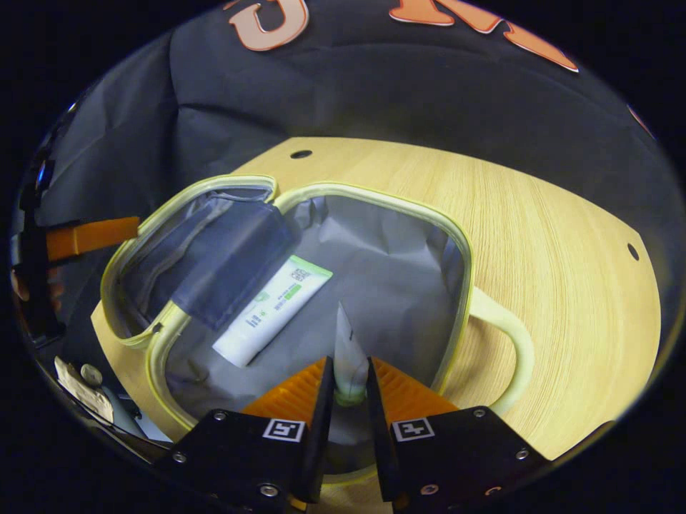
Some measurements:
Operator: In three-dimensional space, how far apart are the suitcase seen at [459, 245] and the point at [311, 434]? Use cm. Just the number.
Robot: 19.6
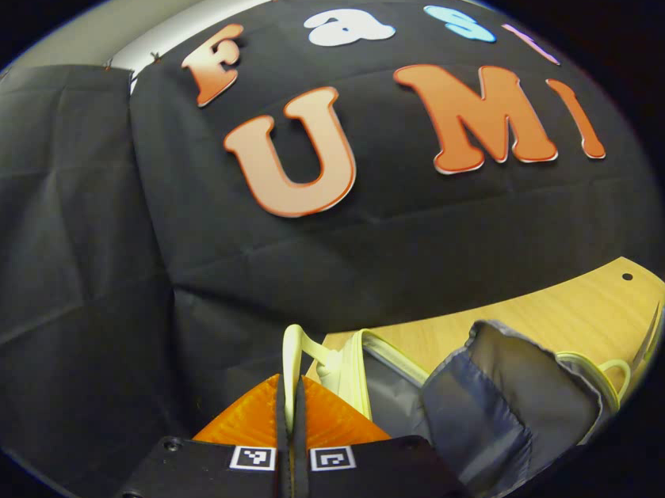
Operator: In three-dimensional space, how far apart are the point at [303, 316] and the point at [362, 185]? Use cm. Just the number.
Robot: 41.3
